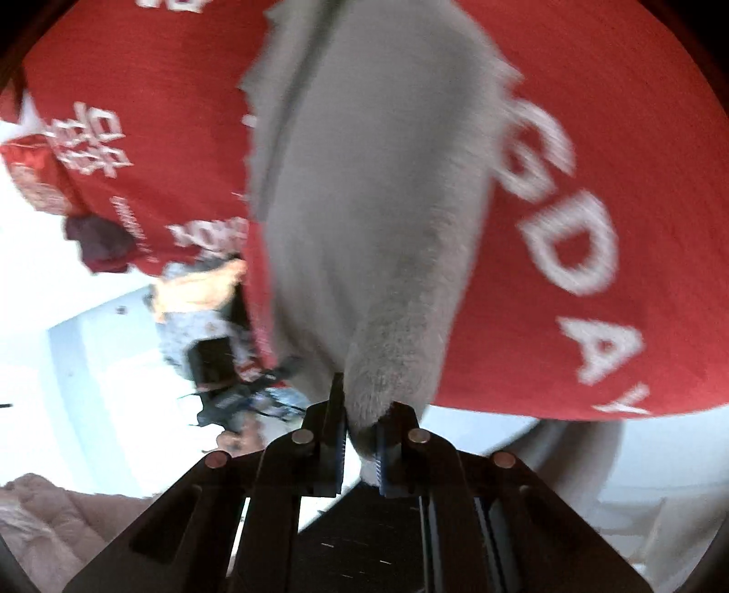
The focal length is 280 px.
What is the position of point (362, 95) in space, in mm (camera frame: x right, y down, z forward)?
(3, -117, 122)

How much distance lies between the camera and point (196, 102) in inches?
12.72

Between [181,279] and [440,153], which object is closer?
[440,153]

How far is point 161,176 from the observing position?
19.13 inches

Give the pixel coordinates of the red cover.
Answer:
(592, 137)

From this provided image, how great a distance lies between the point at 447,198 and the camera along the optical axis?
0.341 feet

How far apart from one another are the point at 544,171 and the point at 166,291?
1.35m

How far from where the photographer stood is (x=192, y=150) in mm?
439

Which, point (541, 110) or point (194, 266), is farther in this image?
point (194, 266)

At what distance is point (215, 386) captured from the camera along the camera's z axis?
354 mm

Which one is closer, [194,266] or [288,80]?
[288,80]

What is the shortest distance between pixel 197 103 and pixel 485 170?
49.5 cm

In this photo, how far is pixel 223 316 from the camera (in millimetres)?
1076

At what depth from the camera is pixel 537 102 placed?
0.07 metres

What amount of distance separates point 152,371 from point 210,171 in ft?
8.54

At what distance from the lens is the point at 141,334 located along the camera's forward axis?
2.21 metres

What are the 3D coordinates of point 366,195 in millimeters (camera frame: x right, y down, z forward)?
(5, -62, 146)

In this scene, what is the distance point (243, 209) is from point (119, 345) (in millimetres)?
2572
